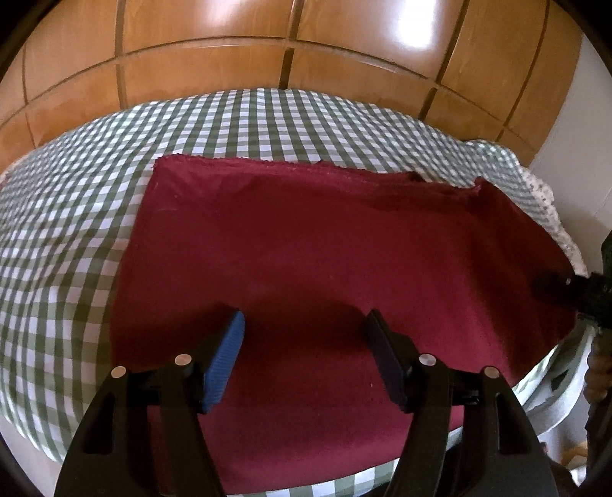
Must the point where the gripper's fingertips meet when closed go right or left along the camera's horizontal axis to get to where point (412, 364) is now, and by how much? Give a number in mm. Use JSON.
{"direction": "right", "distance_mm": 38}

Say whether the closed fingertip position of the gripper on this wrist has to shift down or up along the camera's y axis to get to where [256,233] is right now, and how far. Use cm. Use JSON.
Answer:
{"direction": "up", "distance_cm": 5.0}

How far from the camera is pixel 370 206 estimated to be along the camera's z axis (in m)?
0.185

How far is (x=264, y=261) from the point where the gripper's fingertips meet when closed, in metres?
0.040

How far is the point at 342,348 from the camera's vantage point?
116 mm

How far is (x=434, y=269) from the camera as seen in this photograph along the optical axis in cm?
15.5

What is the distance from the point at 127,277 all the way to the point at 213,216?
72 millimetres

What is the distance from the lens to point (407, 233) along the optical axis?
0.555 feet

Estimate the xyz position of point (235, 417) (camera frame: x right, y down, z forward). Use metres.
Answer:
(-0.033, 0.076, 0.088)

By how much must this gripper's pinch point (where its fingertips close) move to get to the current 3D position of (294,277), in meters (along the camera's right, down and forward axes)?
(-0.006, -0.022, 0.003)

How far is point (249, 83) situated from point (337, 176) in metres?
0.404

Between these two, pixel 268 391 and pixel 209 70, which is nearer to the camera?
pixel 268 391

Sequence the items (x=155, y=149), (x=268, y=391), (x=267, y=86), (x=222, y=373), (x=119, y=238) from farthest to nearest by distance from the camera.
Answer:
1. (x=267, y=86)
2. (x=155, y=149)
3. (x=119, y=238)
4. (x=268, y=391)
5. (x=222, y=373)

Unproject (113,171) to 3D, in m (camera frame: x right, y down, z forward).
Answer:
(-0.249, -0.110, 0.216)

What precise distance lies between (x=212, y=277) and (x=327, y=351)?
74mm

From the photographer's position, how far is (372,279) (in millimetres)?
142

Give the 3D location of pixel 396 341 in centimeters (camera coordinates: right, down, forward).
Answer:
(3.7, 3.5, 8.7)

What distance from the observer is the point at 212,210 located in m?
0.156

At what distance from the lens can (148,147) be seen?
0.251 meters

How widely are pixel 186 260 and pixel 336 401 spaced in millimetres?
114

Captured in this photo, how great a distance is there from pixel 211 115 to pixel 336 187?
282 millimetres

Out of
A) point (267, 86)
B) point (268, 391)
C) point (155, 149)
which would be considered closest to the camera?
point (268, 391)

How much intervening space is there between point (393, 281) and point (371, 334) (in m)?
0.047

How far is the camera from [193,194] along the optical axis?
6.35 inches

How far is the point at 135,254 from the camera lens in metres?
0.125

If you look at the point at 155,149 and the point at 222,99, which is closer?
the point at 155,149

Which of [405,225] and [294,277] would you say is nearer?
[294,277]
